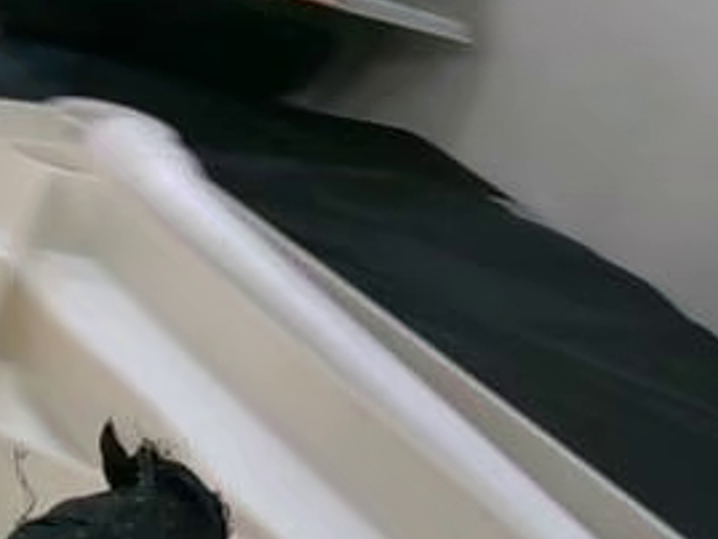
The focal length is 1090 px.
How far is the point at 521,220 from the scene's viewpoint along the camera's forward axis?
764 millimetres

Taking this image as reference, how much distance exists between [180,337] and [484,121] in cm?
50.4

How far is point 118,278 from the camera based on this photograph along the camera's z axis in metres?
0.428

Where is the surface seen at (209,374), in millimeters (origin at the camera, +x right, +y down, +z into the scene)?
(-49, 36, 378)

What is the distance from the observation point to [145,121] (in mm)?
513

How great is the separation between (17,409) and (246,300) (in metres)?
0.099

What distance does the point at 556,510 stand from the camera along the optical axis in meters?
0.299

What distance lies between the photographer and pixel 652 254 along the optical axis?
2.362ft

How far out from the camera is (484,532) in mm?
294

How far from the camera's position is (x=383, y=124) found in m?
0.942

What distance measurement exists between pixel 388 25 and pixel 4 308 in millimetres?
529

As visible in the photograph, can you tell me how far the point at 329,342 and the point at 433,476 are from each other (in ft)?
0.241

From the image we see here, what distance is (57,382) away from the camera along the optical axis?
13.20 inches

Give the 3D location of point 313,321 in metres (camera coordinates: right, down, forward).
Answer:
(-0.015, 0.018, 0.382)

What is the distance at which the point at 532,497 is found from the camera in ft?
0.987

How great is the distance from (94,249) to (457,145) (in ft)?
1.571

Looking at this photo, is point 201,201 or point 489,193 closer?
point 201,201

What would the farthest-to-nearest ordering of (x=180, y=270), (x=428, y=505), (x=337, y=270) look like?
(x=337, y=270), (x=180, y=270), (x=428, y=505)

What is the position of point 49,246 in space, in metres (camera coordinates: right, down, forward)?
(-0.117, -0.007, 0.440)

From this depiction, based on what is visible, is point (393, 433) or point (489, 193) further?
point (489, 193)

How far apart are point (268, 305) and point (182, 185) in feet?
0.312

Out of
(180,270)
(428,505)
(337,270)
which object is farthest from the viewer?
(337,270)
